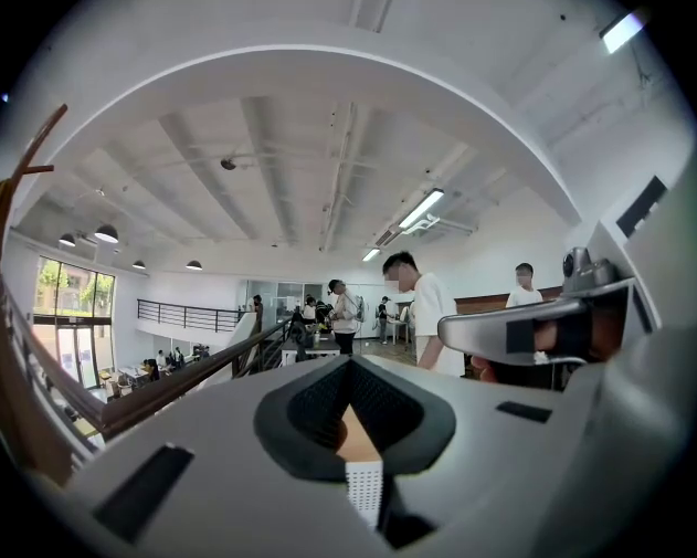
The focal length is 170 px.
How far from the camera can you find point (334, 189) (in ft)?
9.39

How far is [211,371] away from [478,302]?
14.601 feet

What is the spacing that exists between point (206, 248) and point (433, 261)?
787.4cm

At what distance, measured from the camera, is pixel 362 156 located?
7.576 feet

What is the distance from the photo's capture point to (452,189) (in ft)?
7.21

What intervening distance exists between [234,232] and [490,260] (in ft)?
23.98

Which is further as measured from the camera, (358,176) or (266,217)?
(266,217)

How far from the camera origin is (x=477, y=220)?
9.970 feet

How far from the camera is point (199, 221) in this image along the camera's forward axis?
400.8cm

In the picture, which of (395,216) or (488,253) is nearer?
(488,253)

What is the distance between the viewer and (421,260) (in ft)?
16.50

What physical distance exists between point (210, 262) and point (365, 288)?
604.5 cm

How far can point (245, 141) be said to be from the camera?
1.89 meters

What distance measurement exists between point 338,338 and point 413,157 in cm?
328.5

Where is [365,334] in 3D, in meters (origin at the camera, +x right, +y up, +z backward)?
(0.654, -2.186, -6.372)

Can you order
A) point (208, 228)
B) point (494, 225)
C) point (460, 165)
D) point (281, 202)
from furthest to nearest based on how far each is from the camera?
point (208, 228), point (281, 202), point (494, 225), point (460, 165)

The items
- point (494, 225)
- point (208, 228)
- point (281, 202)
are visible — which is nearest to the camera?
point (494, 225)

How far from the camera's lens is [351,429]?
2.018 feet

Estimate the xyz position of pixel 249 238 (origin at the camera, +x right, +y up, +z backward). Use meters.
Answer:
(-3.438, 1.408, -5.156)

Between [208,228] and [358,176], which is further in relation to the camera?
[208,228]

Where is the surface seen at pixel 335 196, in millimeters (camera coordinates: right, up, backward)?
(-261, 1641, -3070)

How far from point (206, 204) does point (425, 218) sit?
5.29 meters

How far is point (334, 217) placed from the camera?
3.93 meters
